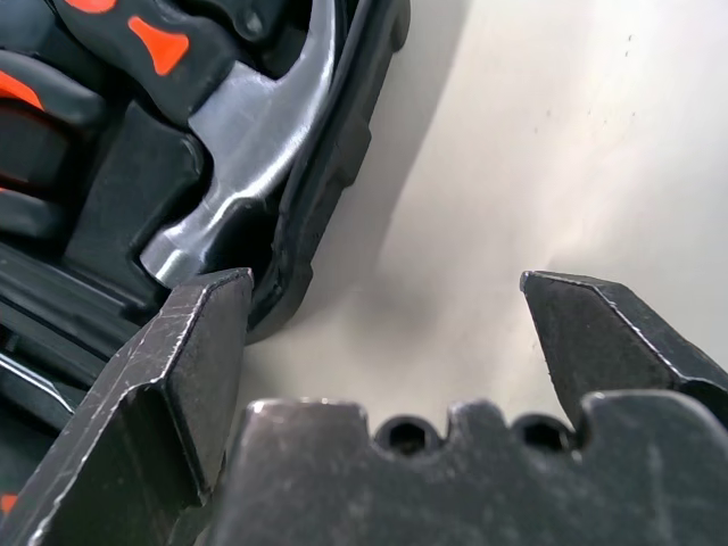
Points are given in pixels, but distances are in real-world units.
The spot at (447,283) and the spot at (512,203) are 0.027 meters apart.
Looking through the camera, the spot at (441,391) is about 0.118 meters away.
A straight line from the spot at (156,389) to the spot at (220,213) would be 0.066 meters long.
